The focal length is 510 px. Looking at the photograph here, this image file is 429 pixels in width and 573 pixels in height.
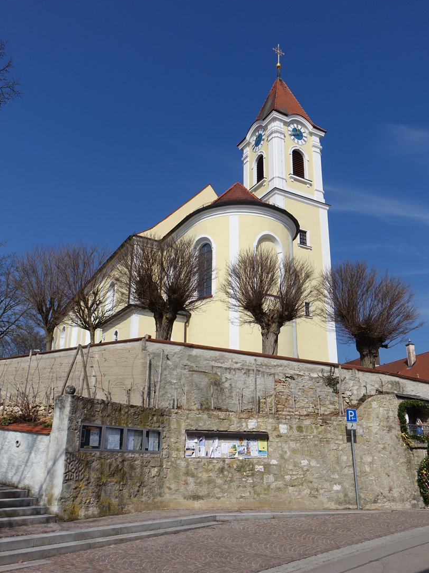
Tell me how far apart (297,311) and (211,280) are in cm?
634

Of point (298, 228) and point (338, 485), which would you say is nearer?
point (338, 485)

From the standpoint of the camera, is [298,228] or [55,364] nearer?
[55,364]

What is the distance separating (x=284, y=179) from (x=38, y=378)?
23.6 m

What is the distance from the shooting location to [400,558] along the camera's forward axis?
283 inches

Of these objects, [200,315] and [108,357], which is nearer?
[108,357]

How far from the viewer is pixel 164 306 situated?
20283 millimetres

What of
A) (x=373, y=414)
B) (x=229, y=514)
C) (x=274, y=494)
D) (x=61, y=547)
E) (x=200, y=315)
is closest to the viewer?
(x=61, y=547)

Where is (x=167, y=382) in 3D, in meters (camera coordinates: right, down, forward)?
(-1.26, 2.57, 13.60)

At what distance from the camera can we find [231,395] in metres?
14.6

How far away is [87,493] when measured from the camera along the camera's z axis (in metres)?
9.61

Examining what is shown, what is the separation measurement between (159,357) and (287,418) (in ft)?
12.4

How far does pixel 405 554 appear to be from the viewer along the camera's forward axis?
753cm

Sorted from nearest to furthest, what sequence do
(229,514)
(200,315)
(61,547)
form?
(61,547)
(229,514)
(200,315)

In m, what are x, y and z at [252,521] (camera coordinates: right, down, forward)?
(0.78, 4.82, 10.34)

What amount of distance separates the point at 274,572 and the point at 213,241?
20.9 m

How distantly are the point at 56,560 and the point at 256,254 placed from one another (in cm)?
1763

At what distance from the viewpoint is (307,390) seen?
51.9 feet

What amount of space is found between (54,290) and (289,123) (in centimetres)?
2194

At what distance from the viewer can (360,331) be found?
2253cm

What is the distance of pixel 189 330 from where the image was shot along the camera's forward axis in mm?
25738

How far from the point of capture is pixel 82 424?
32.1 ft

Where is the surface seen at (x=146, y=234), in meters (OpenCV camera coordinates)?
(-4.38, -3.36, 32.70)
